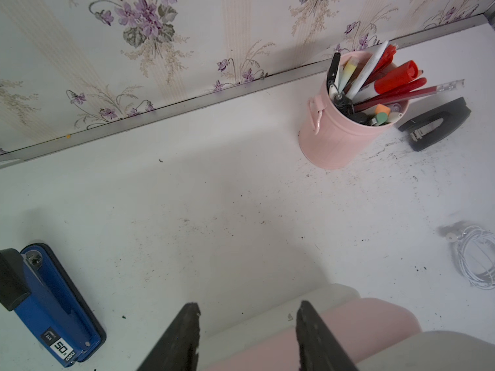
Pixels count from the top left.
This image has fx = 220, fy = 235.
To grab the pink cup from the side while staying clear of the black stapler at (453, 112), approach from its right or left side, camera's view? -> Left
Measuring how far the pink cup is from the black stapler at (453, 112), with the tape's end hooked on the black stapler at (453, 112), which way does the tape run across the photo: left or right? -> Left
